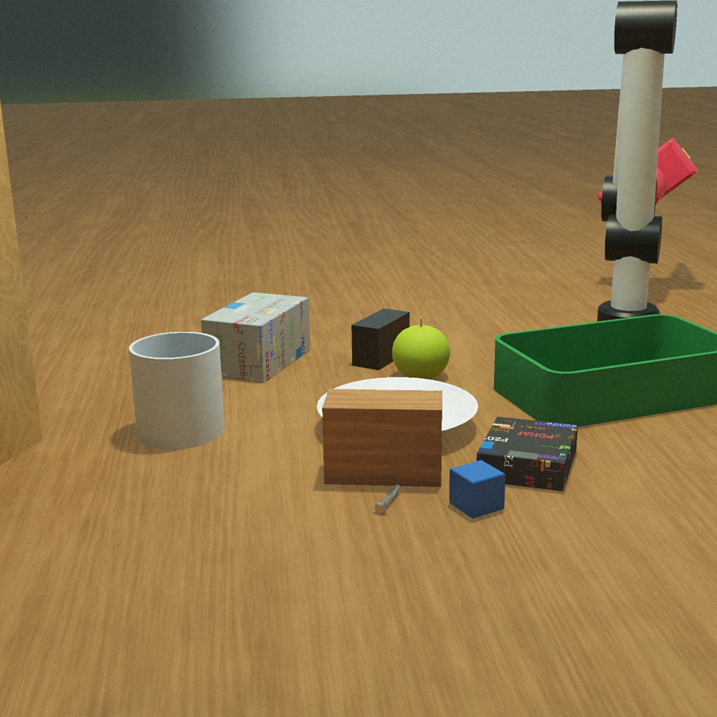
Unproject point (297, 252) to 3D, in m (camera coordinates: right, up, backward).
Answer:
(-0.105, 0.181, -1.720)

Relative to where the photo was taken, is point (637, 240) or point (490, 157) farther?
point (490, 157)

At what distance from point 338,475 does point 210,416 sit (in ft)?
0.510

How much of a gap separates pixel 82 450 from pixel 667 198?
1.596 metres

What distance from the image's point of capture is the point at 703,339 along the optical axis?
1.077 metres

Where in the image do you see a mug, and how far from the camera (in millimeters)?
[177, 389], 916 millimeters

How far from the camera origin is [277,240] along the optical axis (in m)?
1.819

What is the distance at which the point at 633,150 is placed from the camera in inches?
45.18

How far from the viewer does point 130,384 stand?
110.4cm

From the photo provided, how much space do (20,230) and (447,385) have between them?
122.1 centimetres

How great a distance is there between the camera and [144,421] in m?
0.936

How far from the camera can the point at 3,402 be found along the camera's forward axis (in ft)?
2.960

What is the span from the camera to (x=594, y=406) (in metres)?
0.969

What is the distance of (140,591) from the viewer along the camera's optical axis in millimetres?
701

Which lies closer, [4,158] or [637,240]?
[4,158]

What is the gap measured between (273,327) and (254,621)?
0.492 m

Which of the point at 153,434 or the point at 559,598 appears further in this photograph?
the point at 153,434

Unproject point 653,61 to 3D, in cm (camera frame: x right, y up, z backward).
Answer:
(32.2, 32.4, -110.0)

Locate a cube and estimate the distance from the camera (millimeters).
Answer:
(477, 489), 788 millimeters
